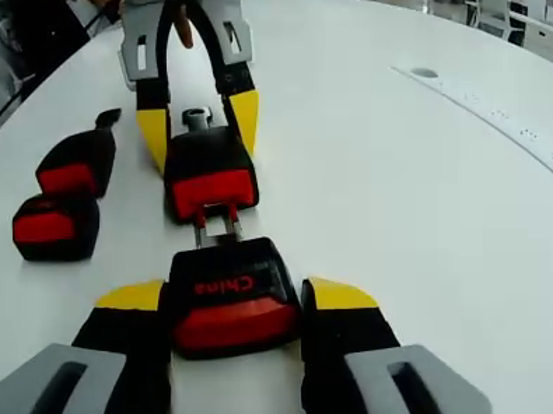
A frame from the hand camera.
**farther from camera: the spot at pixel (34, 265) than the spot at pixel (93, 188)? Yes or no?**
no

**What is the distance between the camera and the spot at pixel (343, 116) (metres)?**
From the viewpoint of this photo, the spot at pixel (343, 116) is 0.261m away.

**Now find how far the spot at pixel (23, 244) is from the spot at pixel (230, 95). [metres]**
Going straight from the spot at pixel (230, 95) to the spot at pixel (23, 244) covers 0.166m.

**The spot at pixel (230, 95) further away than the spot at pixel (23, 244)? Yes or no?**
yes

**the depth at the spot at pixel (406, 287) (metres)?**
From the look of it, the spot at pixel (406, 287) is 0.134m from the camera.

